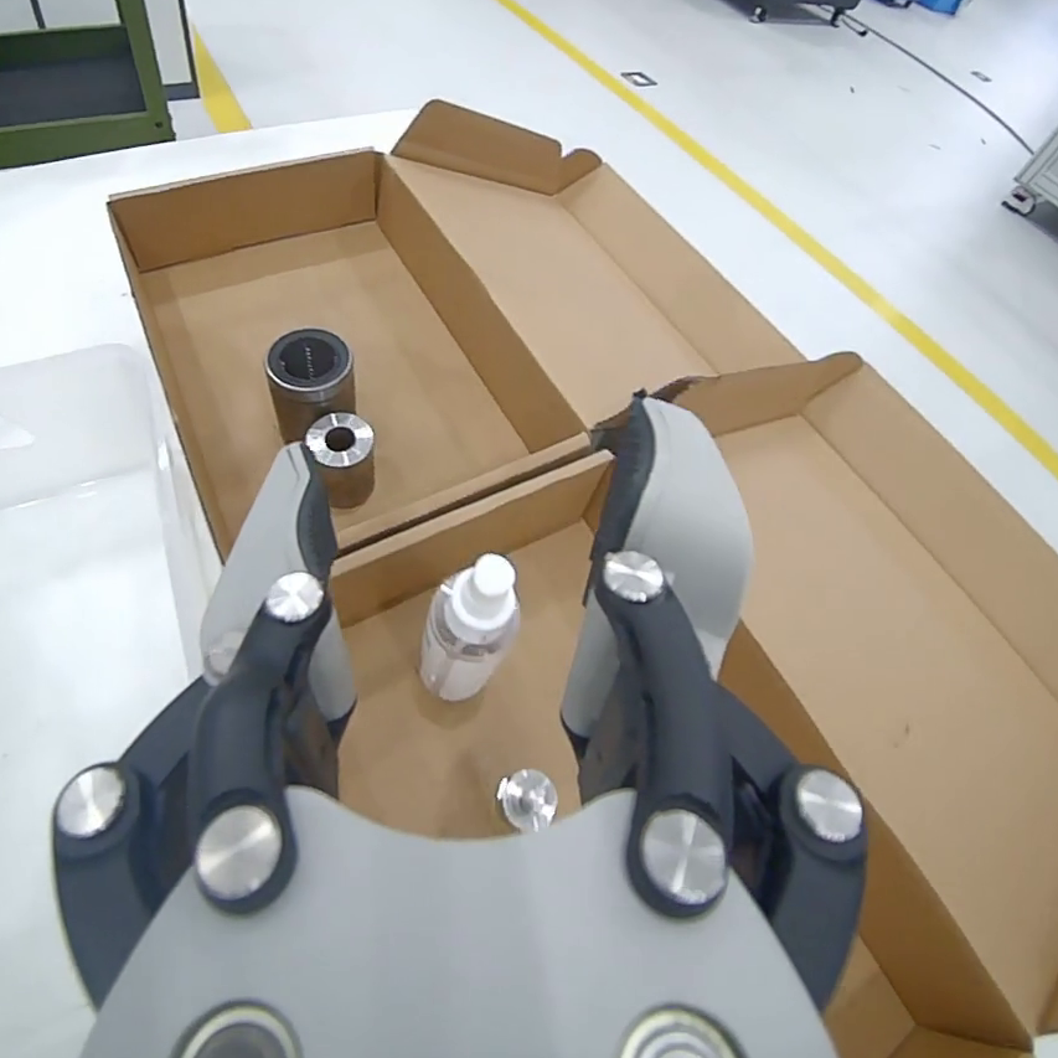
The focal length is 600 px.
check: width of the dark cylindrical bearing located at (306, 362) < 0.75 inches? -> No.
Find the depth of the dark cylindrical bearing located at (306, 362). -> ~14.4 inches.
